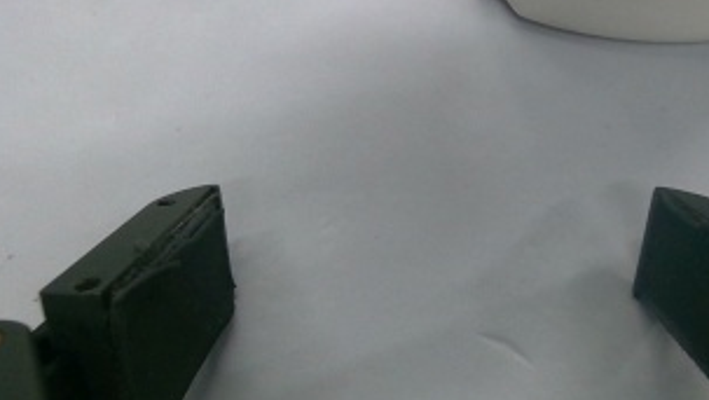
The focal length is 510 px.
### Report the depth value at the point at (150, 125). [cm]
Roughly 15.6 cm.

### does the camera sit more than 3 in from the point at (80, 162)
Yep

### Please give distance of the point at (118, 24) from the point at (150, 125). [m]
About 0.045 m, straight-line.

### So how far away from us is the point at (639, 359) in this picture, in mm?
The depth is 108 mm.

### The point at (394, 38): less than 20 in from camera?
Yep

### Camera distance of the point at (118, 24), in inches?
The camera is 6.9 in from the point at (118, 24).

